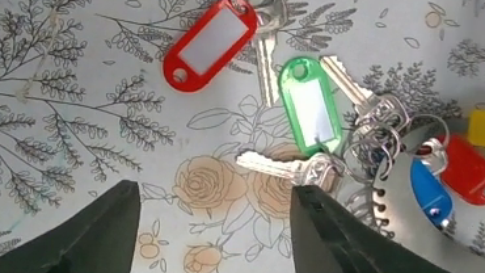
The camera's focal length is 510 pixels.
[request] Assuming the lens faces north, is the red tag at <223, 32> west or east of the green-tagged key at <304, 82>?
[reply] West
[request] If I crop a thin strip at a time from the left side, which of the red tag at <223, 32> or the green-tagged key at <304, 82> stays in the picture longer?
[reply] The green-tagged key
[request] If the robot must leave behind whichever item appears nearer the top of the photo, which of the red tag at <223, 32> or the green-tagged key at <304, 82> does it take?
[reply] The green-tagged key
